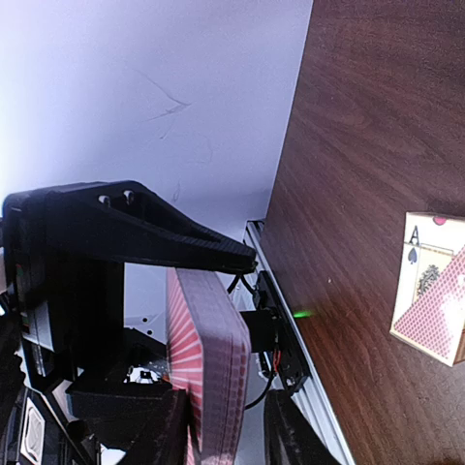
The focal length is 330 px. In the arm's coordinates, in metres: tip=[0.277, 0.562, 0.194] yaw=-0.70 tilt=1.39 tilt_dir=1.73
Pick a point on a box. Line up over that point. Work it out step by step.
Box: at (448, 251)
Where the gripper would land: (227, 406)
Error right in the image ≈ -0.031 m (measured in the arm's xy plane; from this camera angle, the point appears right of the landing spot)
Error up in the image ≈ 0.059 m
Image right, in the arm's axes = (cos(yaw), sin(yaw)) = (cos(-0.70), sin(-0.70)) = (0.765, -0.644)
Image up, in the arm's axes = (-sin(yaw), cos(yaw)) = (0.644, 0.765)
Move = error right · image right + error up · image up = -0.031 · (0.765, -0.644) + 0.059 · (0.644, 0.765) = (0.014, 0.065) m
Goal = tip + move = (0.277, 0.562) + (0.014, 0.065) = (0.291, 0.627) m
Length of the move = √(0.014² + 0.065²) = 0.066 m
Already lined up (within 0.02 m)? 0.066 ≥ 0.02, so no
